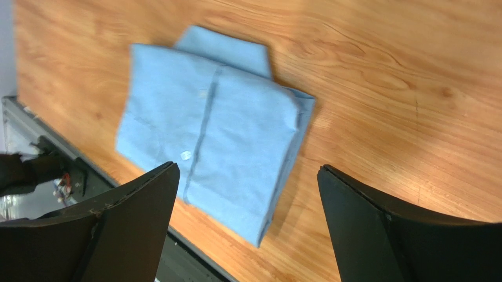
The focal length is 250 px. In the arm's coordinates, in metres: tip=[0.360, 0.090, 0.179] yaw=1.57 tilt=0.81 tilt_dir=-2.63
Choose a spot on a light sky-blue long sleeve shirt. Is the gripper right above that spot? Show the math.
Light sky-blue long sleeve shirt: pixel (215, 132)
Spot straight below the gripper: (315, 128)
Offset right in the image ≈ -0.120 m
Offset up in the image ≈ -0.008 m
Image right, in the arm's axes = (cos(yaw), sin(yaw)) = (cos(1.57), sin(1.57)) = (0.001, 1.000)
Image up, in the arm's axes = (-sin(yaw), cos(yaw)) = (-1.000, 0.001)
Move = offset right · image right + offset up · image up = -0.120 · (0.001, 1.000) + (-0.008) · (-1.000, 0.001) = (0.008, -0.120) m
Target = tip + move = (0.360, 0.090) + (0.008, -0.120) = (0.368, -0.030) m
Distance to move = √(0.008² + (-0.120)²) = 0.120 m
Lined up (within 0.02 m)? 0.120 ≥ 0.02, so no
